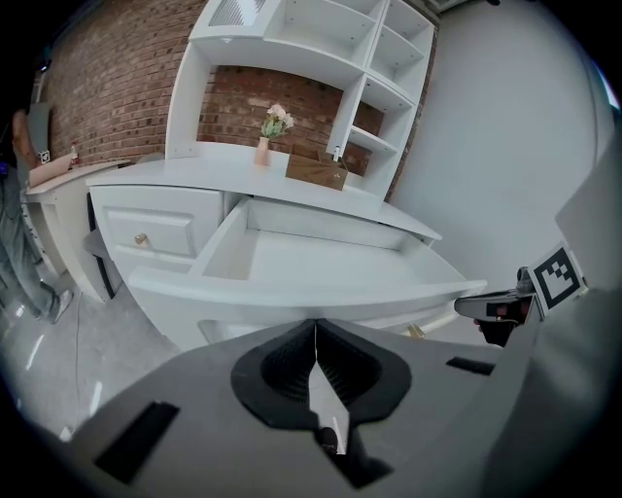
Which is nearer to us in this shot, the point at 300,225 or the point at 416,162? point at 300,225
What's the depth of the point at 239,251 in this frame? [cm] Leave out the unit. 27.5
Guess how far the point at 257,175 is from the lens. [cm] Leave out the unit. 34.6
